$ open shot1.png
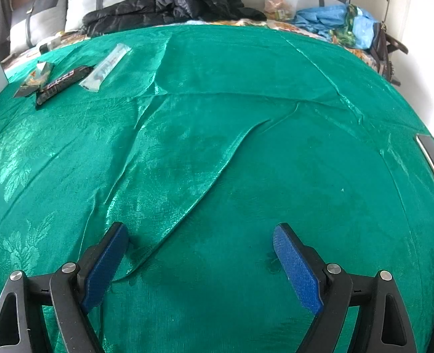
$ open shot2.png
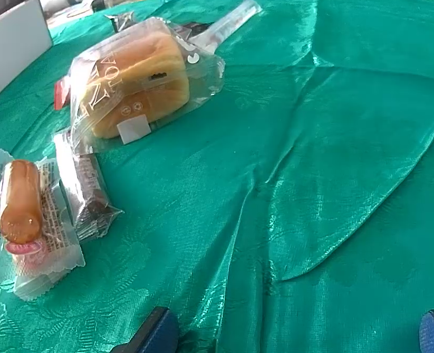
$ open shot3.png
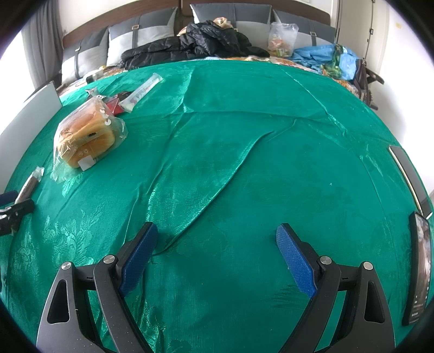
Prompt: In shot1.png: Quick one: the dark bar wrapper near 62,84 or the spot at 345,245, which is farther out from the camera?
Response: My answer is the dark bar wrapper near 62,84.

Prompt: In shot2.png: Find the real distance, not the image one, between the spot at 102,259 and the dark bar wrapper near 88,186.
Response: roughly 42 millimeters

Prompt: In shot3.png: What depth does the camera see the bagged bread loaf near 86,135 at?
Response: Around 138 millimeters.

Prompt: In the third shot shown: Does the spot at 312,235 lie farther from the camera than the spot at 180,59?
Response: Nope

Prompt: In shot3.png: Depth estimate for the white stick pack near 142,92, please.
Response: Estimated at 262 millimeters.

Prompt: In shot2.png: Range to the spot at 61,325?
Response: Roughly 127 millimeters from the viewpoint.

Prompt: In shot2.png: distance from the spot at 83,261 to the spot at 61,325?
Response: approx 33 millimeters

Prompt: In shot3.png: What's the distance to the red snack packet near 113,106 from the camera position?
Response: Somewhere near 221 millimeters.

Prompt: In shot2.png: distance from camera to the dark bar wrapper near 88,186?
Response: It's 167 millimeters away.

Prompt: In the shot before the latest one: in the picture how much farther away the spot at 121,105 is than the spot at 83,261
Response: Depth difference is 52 millimeters.

